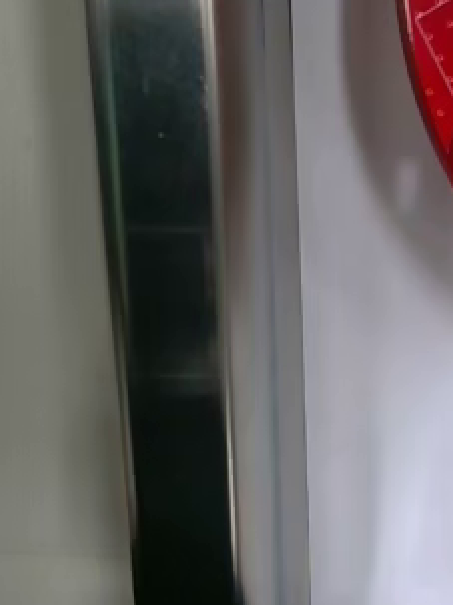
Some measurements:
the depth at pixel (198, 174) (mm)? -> About 71 millimetres.
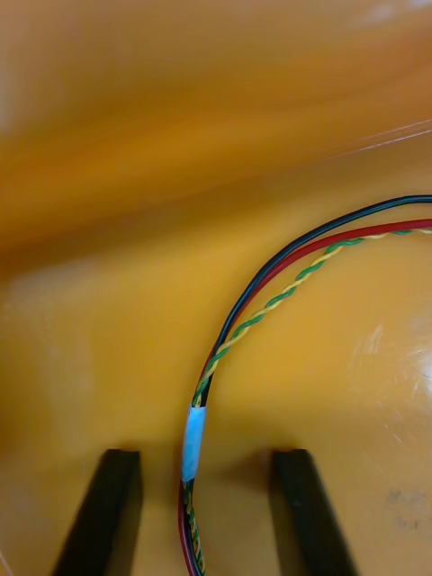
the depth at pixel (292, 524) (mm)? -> About 76 millimetres.
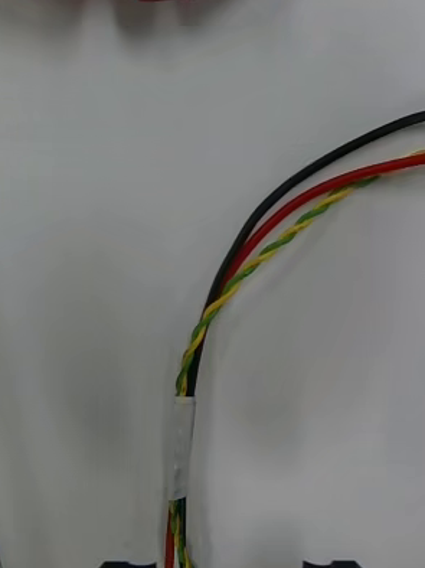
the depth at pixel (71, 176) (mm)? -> About 115 millimetres.
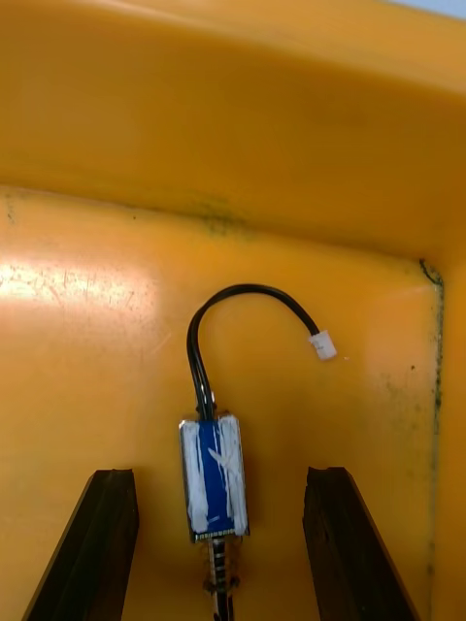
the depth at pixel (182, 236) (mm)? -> About 122 millimetres.
